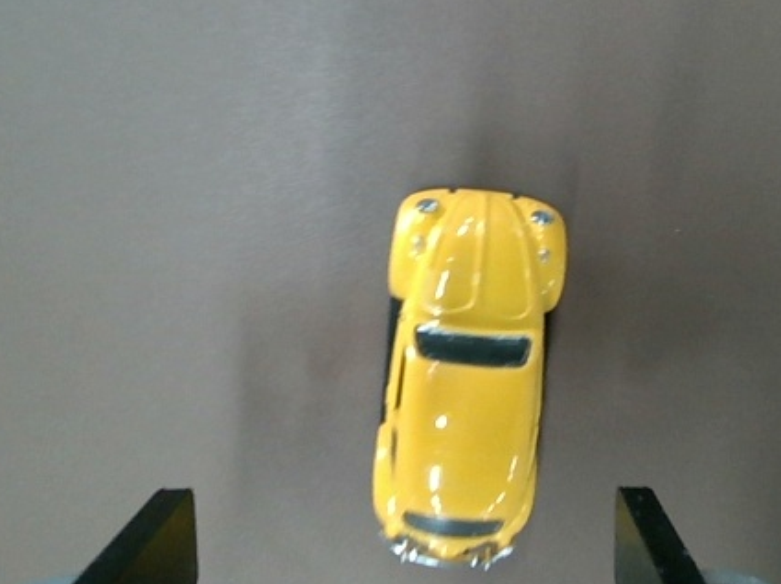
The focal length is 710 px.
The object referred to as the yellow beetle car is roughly 10.1 cm long.
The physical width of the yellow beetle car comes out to 4.0 cm.
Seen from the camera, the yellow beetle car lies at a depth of 18.4 cm.
